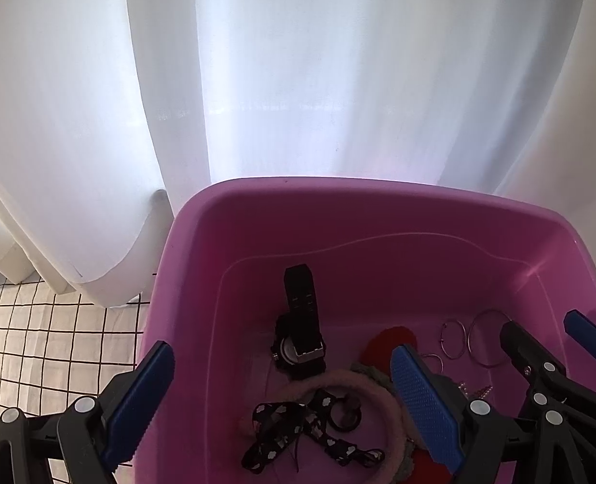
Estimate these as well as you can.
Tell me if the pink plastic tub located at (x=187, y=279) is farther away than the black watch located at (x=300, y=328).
Nope.
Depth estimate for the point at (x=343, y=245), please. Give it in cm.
21.5 cm.
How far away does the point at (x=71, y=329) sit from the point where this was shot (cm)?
27.7 cm.
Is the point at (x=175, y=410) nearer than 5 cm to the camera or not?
Nope.
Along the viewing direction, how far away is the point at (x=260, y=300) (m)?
0.256 m.
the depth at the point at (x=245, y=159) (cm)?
24.8 cm.
